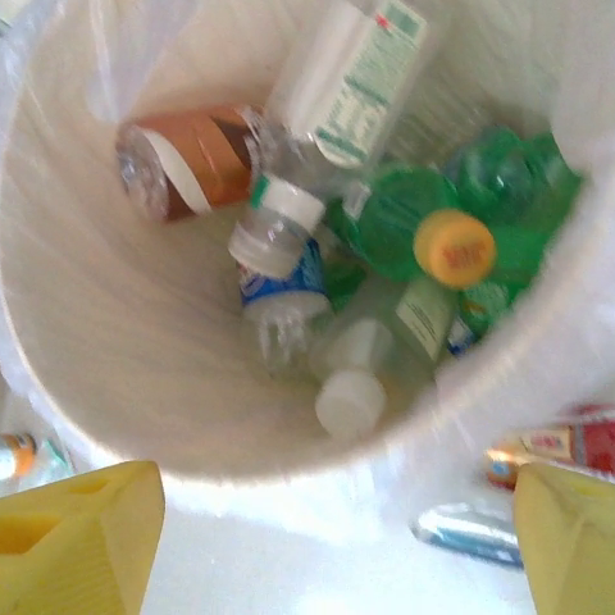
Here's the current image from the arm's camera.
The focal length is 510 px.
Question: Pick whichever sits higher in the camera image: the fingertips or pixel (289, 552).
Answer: The fingertips are higher in the camera image.

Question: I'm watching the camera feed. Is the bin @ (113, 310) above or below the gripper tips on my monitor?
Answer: The bin @ (113, 310) appears above the gripper tips in the camera image.

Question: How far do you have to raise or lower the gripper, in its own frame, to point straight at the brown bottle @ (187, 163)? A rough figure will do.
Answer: You need 2 cm up.

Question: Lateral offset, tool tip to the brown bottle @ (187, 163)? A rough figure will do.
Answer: Maybe 8 cm to the left.

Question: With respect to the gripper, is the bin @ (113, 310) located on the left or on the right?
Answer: It's left for the bin @ (113, 310).

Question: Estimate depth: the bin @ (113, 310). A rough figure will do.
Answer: Roughly 26 cm.

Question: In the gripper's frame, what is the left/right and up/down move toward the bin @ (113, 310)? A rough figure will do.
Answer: Shift 12 cm to the left and 5 cm down.

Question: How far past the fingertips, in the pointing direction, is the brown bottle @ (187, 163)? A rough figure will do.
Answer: Approx. 20 cm.

